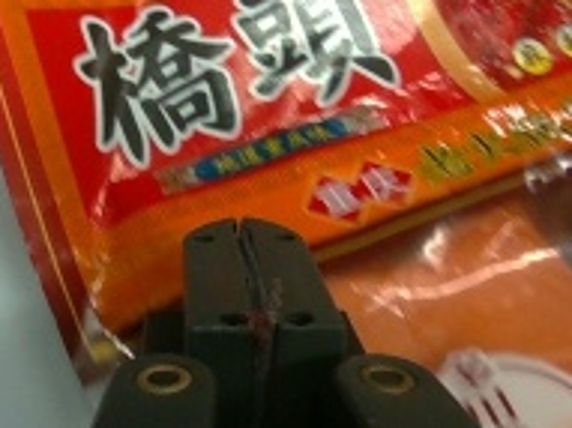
<question>Estimate, in the real 3D scene, the distance from the surface at column 402, row 115 to the surface at column 238, row 52. Give it in meters.</question>
<answer>0.031 m</answer>
<question>Could you estimate how far the surface at column 238, row 52 is from the camera in meters?</question>
<answer>0.119 m</answer>
<question>What's the depth of the surface at column 4, row 345 in this frame in meters?</question>
<answer>0.113 m</answer>
<question>Need the camera-distance difference: the surface at column 567, row 7 minus the surface at column 402, row 115. Give it in meters.</question>
<answer>0.022 m</answer>
<question>Say the depth of the surface at column 336, row 261. Give it in meters.</question>
<answer>0.108 m</answer>
<question>I'd like to know the distance between the surface at column 336, row 261 and the surface at column 567, row 7. Give it in meters.</question>
<answer>0.077 m</answer>
<question>Quick sanity check: the surface at column 214, row 130 more than 0.26 m out from the camera? Reply YES or NO.</question>
<answer>NO</answer>
